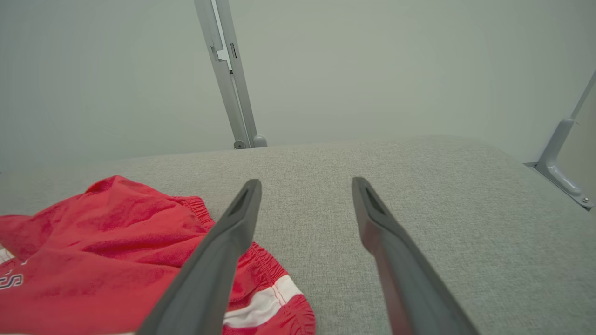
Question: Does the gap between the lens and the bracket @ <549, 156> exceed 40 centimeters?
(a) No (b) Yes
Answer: (b)

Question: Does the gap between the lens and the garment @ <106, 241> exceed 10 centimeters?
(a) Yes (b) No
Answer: (a)

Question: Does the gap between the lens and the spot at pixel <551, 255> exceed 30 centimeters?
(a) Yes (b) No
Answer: (b)

